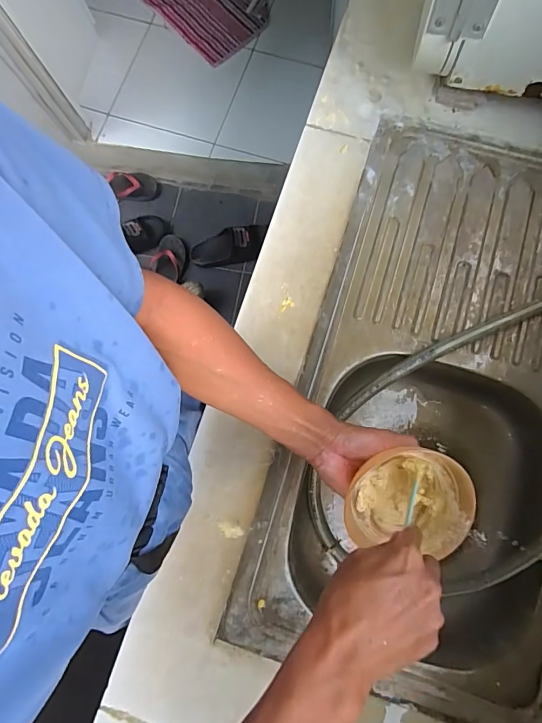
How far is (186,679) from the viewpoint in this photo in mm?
502

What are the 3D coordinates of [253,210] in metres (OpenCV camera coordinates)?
(-0.054, -0.580, 1.519)

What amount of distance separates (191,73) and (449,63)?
133.4 cm

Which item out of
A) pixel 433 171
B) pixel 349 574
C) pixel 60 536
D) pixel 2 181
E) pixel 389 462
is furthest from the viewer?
pixel 433 171

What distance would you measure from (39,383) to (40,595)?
14.2 centimetres

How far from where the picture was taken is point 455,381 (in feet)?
1.900

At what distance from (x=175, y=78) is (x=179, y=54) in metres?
0.083

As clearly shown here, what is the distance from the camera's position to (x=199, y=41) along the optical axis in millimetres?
1514

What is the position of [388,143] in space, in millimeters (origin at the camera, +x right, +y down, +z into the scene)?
(180, -331, 587)

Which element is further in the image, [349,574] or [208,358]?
[208,358]

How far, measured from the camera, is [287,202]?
1.855ft

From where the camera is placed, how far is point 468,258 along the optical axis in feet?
1.819

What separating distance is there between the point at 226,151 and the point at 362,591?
1.434 metres

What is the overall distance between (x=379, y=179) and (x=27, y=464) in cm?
56.1

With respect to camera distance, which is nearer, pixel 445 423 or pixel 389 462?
pixel 389 462

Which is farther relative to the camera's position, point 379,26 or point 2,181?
point 379,26

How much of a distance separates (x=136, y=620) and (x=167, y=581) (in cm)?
5.3

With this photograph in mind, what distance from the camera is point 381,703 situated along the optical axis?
483 millimetres

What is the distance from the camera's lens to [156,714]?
499 millimetres

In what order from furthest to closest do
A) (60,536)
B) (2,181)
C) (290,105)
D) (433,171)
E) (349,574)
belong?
(290,105) → (433,171) → (349,574) → (60,536) → (2,181)

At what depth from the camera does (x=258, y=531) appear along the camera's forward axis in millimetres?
520

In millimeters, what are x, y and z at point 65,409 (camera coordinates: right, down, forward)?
(-121, 26, 258)

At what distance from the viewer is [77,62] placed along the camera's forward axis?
1.512m
